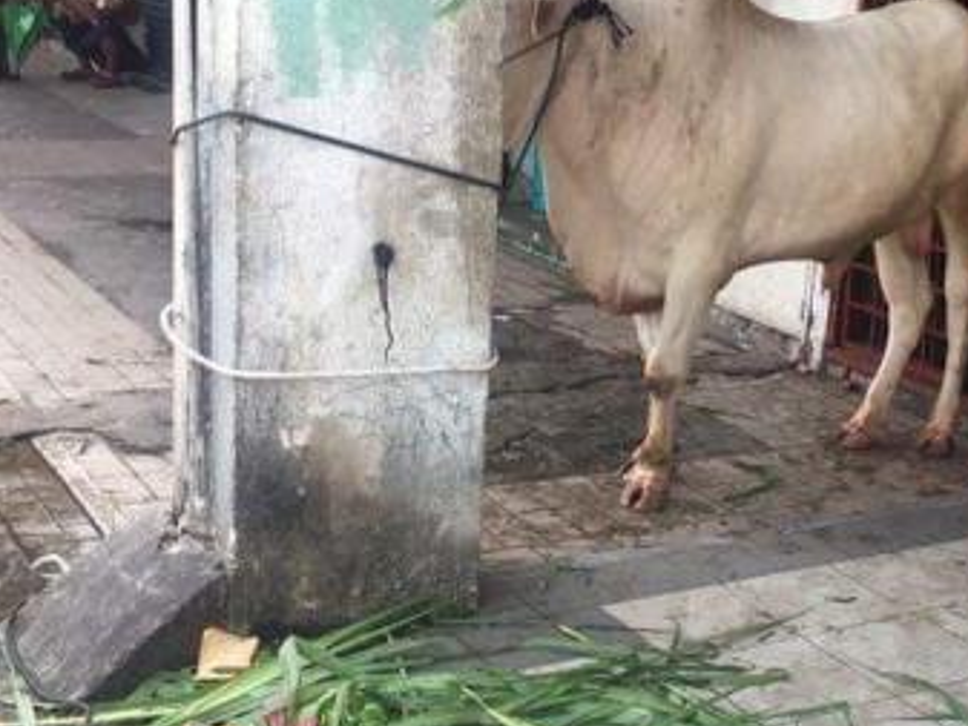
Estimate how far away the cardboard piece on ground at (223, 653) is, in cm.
362.7
